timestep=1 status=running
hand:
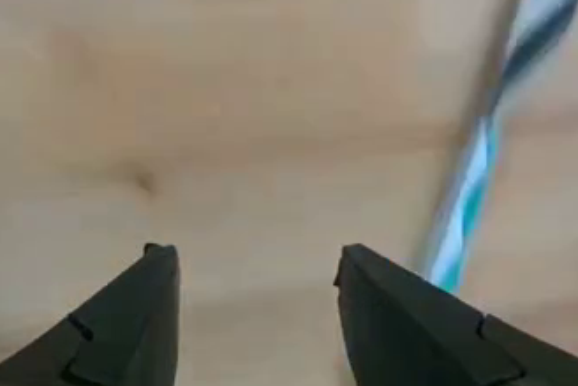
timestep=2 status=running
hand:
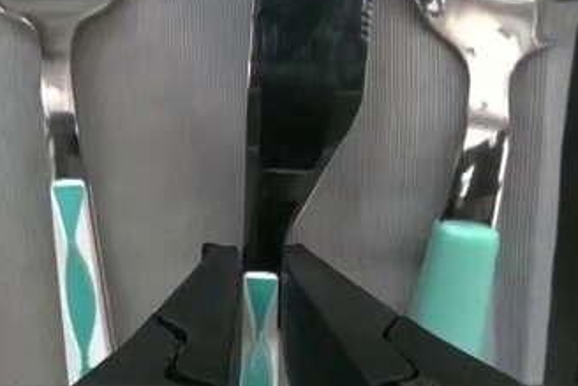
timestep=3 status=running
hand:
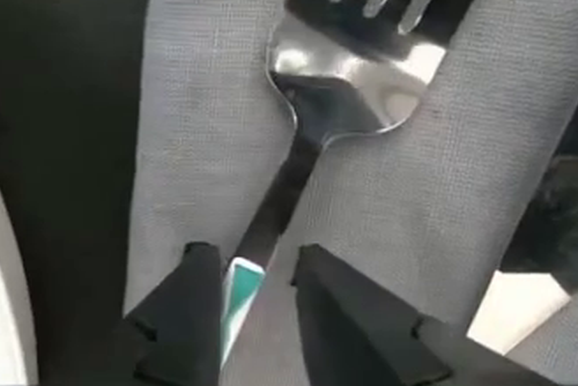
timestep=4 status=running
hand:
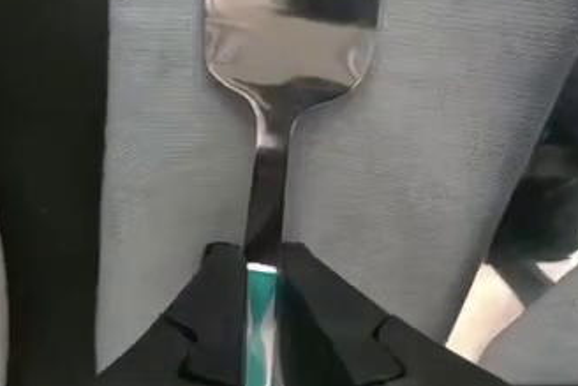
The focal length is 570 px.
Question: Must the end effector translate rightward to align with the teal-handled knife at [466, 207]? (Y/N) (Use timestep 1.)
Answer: Y.

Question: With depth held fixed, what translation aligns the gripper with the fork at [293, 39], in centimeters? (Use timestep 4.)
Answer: 0 cm to the right; 4 cm up.

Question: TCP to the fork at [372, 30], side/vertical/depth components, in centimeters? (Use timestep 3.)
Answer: 2 cm to the right; 5 cm up; 0 cm forward.

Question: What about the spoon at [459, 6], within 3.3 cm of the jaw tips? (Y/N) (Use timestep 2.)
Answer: N.

